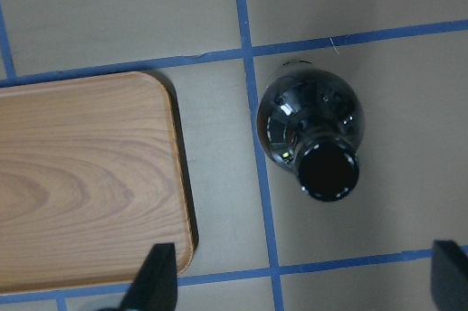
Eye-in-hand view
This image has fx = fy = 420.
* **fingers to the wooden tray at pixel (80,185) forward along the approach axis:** 28 cm
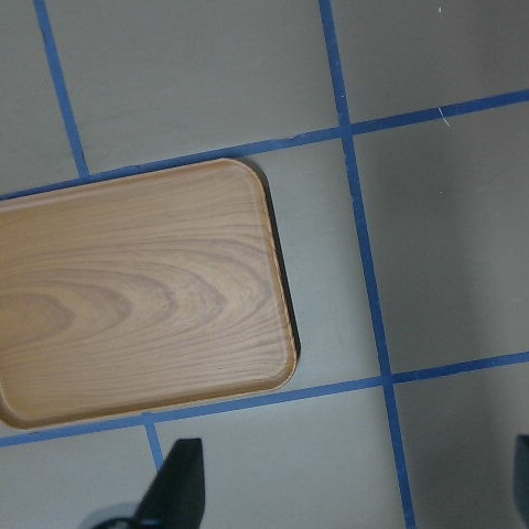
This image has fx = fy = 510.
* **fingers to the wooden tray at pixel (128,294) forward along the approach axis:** 33 cm
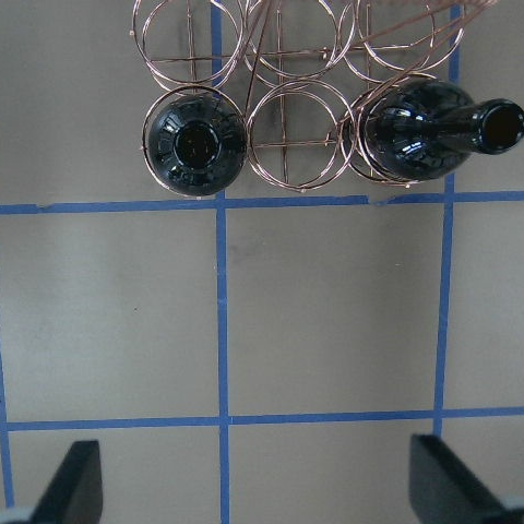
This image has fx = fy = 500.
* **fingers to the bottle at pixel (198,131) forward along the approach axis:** 11 cm
